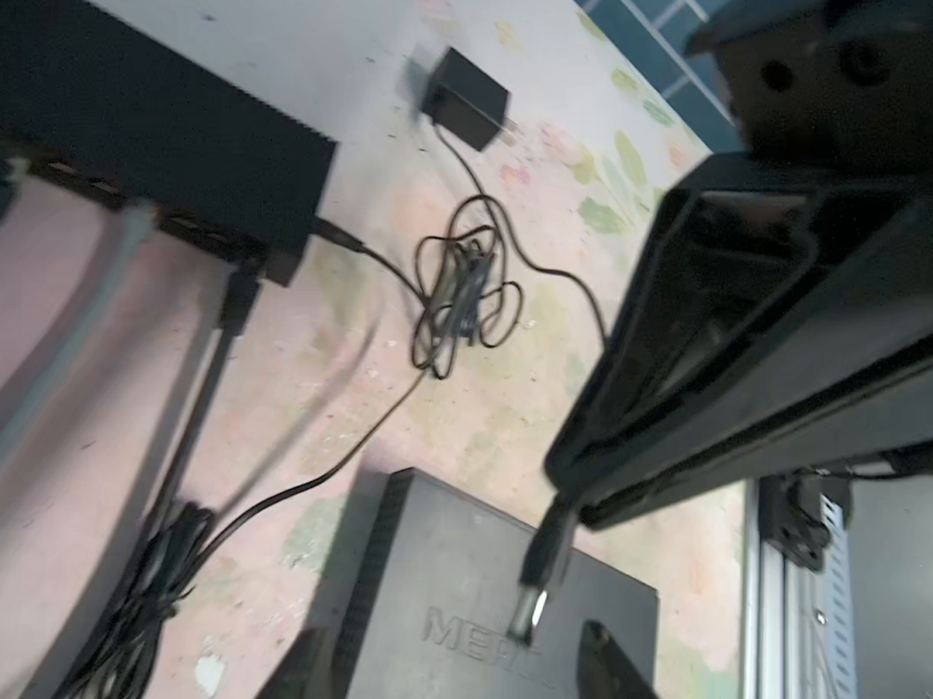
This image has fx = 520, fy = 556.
lateral correction for the small black adapter near <465, 102>	Right.
the small black adapter near <465, 102> approach depth from the fingertips	28.0 cm.
the small black adapter near <465, 102> vert. offset from the gripper axis, wrist cam	Up 6.6 cm.
